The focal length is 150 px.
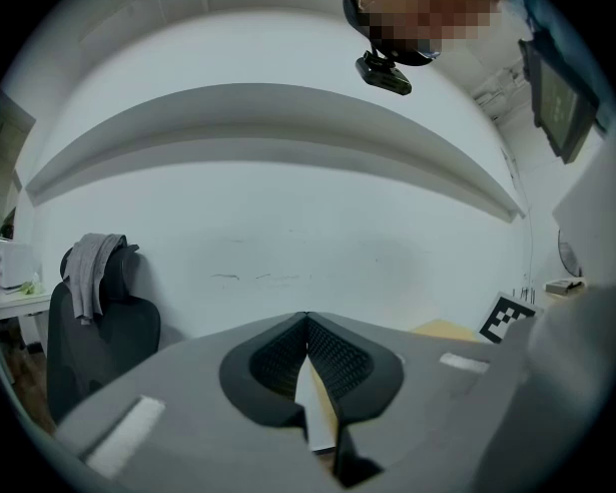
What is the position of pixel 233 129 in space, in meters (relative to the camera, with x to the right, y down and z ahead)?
(-0.265, -0.413, 0.422)

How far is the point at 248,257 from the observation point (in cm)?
40.8

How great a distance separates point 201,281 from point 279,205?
0.317 m

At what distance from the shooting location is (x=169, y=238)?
365 millimetres

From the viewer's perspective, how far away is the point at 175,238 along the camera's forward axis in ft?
1.213

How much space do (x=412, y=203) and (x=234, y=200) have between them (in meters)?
0.660

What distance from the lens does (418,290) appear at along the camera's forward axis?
509mm

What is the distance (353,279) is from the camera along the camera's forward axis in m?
0.460

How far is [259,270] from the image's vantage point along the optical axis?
0.411 metres

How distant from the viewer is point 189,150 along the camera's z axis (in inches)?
15.37

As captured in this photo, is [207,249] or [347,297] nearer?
[207,249]

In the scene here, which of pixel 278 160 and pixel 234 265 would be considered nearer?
pixel 234 265

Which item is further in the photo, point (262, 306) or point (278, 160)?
point (278, 160)

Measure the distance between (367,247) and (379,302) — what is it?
0.195 m

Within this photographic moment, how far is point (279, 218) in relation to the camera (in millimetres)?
433

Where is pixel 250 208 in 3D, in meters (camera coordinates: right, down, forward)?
(-0.167, -0.110, 0.419)

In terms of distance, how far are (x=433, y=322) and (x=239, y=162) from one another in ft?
3.242

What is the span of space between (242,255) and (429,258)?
705 mm

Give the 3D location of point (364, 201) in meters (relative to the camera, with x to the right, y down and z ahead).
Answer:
(0.193, -0.154, 0.489)

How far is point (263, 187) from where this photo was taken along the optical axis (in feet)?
1.414

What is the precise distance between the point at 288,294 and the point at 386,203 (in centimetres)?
46.0
